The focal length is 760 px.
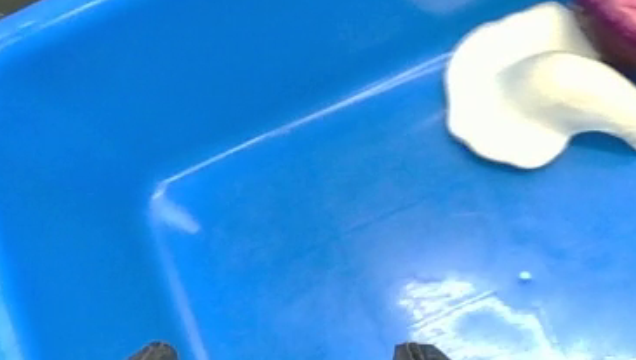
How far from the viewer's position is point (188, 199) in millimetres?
389

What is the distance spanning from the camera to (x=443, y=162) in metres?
0.37

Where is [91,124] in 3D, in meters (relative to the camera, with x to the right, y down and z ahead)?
(-0.099, -0.024, 0.335)

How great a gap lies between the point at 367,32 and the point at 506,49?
6.8 cm

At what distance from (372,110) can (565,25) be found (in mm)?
98

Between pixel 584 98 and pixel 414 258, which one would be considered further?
pixel 414 258

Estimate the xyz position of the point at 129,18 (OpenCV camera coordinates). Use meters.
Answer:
(-0.071, -0.060, 0.292)

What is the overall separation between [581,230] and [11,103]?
0.832ft

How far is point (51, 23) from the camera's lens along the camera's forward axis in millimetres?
287

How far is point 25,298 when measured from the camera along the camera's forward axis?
269mm

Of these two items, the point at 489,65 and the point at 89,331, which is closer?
the point at 89,331

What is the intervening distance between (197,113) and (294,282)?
9.3 cm

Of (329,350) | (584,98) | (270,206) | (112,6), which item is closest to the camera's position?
(112,6)

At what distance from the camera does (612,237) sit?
34.7 centimetres

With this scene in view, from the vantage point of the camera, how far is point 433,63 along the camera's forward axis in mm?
383

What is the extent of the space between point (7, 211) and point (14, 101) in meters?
0.04

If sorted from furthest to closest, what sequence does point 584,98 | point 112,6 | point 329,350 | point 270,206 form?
1. point 270,206
2. point 329,350
3. point 584,98
4. point 112,6

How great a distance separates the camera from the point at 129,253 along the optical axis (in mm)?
360

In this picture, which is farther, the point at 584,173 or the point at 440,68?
the point at 440,68

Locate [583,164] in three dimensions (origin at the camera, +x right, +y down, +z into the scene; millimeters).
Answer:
(125, -7, 358)

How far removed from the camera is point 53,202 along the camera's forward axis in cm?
31.5

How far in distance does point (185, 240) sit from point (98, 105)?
0.09 m

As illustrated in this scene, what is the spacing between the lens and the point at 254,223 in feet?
1.25
